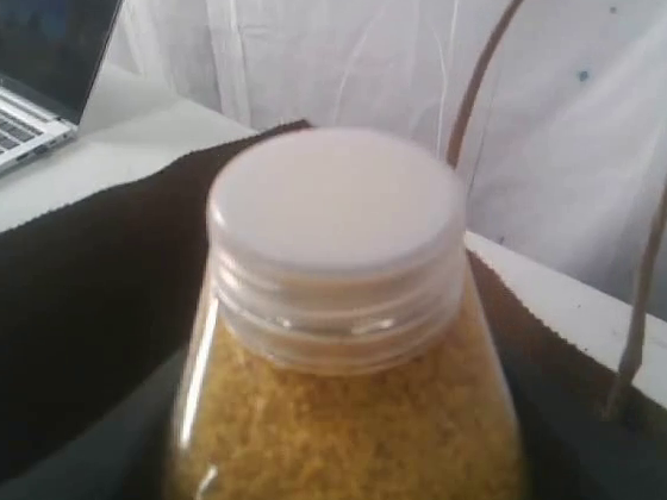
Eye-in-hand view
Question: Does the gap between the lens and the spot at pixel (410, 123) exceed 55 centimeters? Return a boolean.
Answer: true

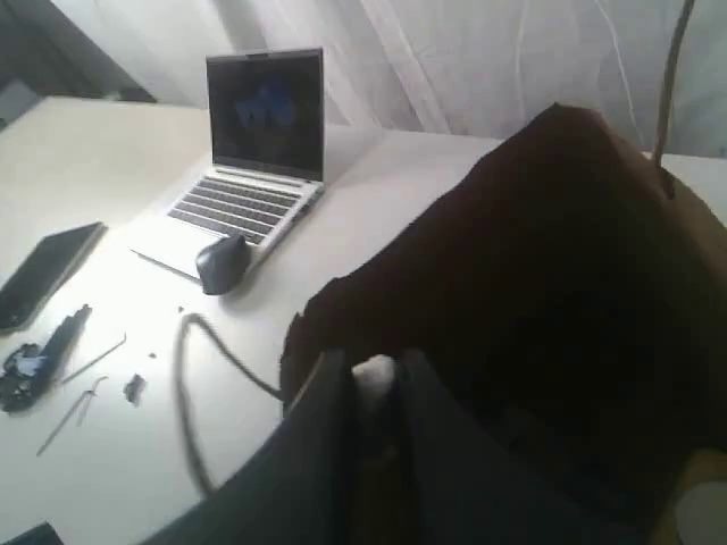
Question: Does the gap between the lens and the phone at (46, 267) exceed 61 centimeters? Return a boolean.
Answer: true

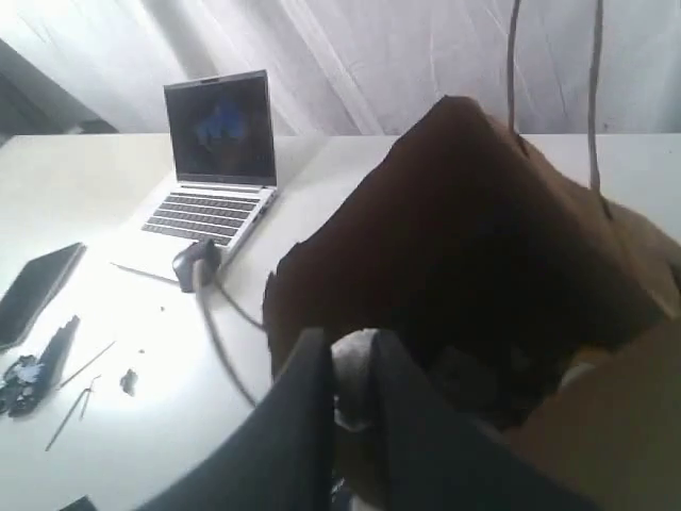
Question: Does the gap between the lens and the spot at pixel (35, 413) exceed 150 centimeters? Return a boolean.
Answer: false

